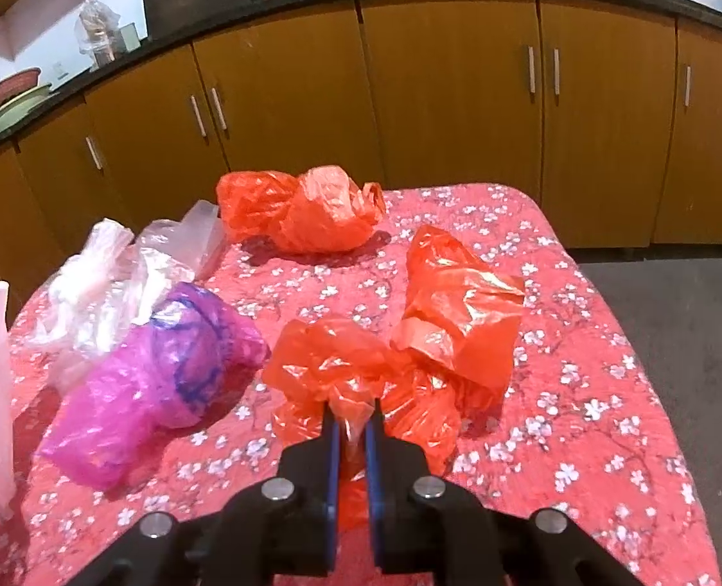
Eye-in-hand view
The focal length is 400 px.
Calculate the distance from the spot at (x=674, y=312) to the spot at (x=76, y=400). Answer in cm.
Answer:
My estimate is 115.9 centimetres.
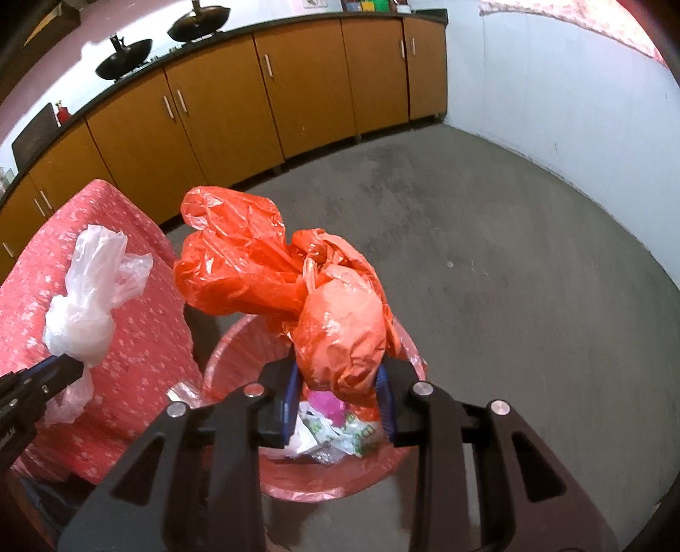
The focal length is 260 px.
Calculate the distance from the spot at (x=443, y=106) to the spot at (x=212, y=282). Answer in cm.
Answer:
My estimate is 183.9 centimetres.
